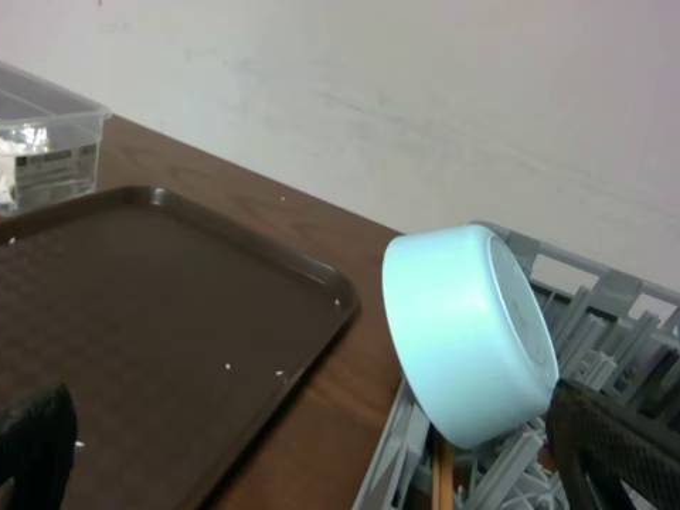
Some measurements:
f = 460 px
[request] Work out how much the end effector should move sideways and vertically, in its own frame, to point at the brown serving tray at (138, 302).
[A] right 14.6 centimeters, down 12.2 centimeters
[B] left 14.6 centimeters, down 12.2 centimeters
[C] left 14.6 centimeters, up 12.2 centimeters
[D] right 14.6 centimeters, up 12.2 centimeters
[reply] [B]
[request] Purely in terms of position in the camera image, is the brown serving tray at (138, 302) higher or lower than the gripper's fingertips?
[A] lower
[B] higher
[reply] [B]
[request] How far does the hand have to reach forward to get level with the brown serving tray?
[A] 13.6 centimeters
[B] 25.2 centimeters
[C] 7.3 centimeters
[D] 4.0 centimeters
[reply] [B]
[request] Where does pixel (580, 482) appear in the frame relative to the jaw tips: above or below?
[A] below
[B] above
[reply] [A]
